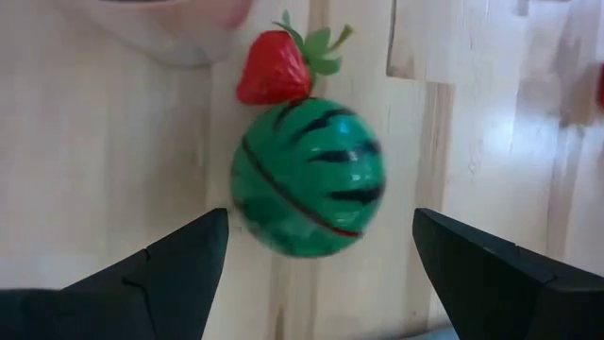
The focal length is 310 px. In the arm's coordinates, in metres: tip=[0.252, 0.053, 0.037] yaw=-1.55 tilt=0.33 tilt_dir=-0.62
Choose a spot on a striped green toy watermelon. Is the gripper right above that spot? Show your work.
Striped green toy watermelon: pixel (309, 178)
Spot straight below the gripper: (330, 220)
Gap right in the image ≈ -0.009 m
Gap up in the image ≈ 0.015 m
Image right, in the arm's axes = (cos(yaw), sin(yaw)) = (cos(-1.55), sin(-1.55)) = (0.021, -1.000)
Image up, in the arm's axes = (-sin(yaw), cos(yaw)) = (1.000, 0.021)
Move = gap right × image right + gap up × image up = -0.009 × (0.021, -1.000) + 0.015 × (1.000, 0.021) = (0.015, 0.009) m
New position = tip + move = (0.252, 0.053) + (0.015, 0.009) = (0.267, 0.062) m
Length of the move = √(0.015² + 0.009²) = 0.017 m
Lined up (within 0.02 m)? 0.017 < 0.02, so yes
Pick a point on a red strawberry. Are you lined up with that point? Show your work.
Red strawberry: pixel (275, 70)
Spot straight below the gripper: (330, 220)
Gap right in the image ≈ -0.017 m
Gap up in the image ≈ 0.056 m
Image right, in the arm's axes = (cos(yaw), sin(yaw)) = (cos(-1.55), sin(-1.55)) = (0.021, -1.000)
Image up, in the arm's axes = (-sin(yaw), cos(yaw)) = (1.000, 0.021)
Move = gap right × image right + gap up × image up = -0.017 × (0.021, -1.000) + 0.056 × (1.000, 0.021) = (0.056, 0.018) m
New position = tip + move = (0.252, 0.053) + (0.056, 0.018) = (0.308, 0.071) m
Length of the move = √(0.056² + 0.018²) = 0.059 m
Lined up (within 0.02 m)? 0.059 ≥ 0.02, so no
